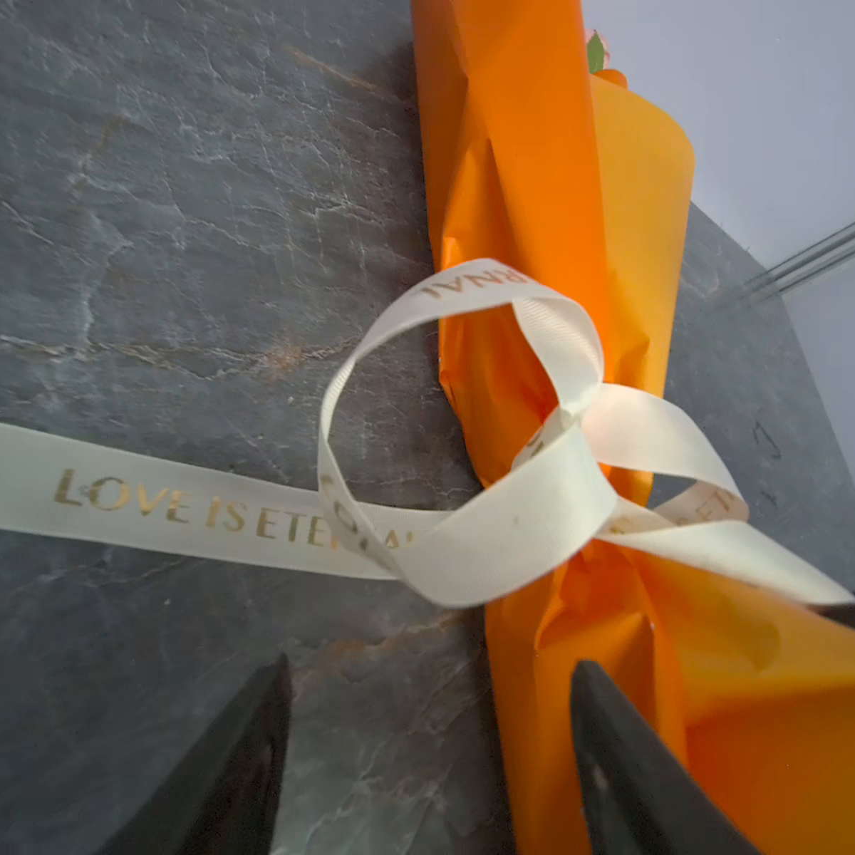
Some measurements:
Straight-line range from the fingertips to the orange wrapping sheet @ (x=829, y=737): 9.5cm.
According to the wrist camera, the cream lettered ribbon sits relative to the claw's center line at 1.7cm up.
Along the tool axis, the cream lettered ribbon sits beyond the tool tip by 4.9cm.
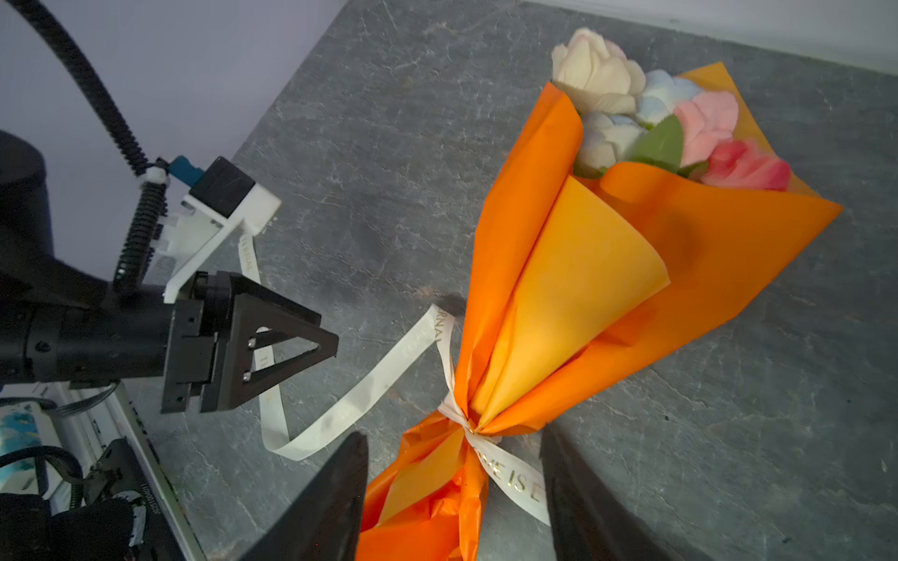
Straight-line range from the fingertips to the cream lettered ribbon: 14.9cm.
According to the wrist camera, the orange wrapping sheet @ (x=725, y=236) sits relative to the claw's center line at 1.0cm up.
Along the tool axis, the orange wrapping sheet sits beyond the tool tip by 13.7cm.
